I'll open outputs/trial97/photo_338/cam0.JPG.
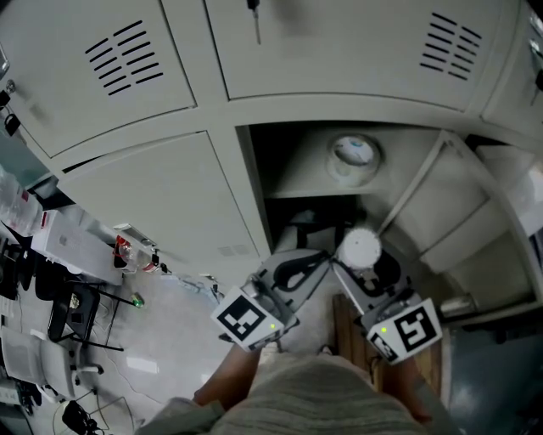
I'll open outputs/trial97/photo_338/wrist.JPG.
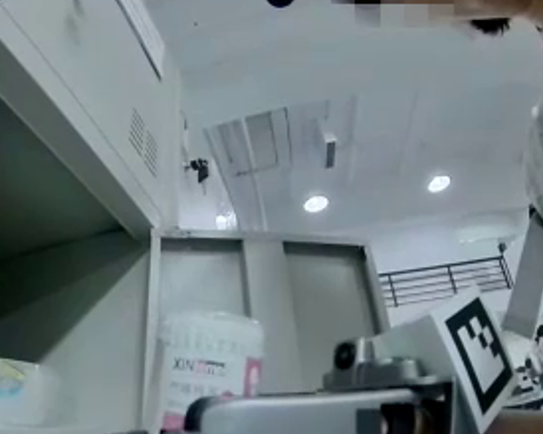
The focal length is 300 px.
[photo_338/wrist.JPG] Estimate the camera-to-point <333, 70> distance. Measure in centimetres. 148.1 centimetres
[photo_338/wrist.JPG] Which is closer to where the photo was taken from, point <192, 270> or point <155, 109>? Point <192, 270>
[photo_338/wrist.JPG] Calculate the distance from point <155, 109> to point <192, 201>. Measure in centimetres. 15.2 centimetres
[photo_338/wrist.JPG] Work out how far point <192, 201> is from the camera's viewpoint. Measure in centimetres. 48.0 centimetres
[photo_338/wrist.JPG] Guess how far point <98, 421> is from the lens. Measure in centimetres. 20.2 centimetres
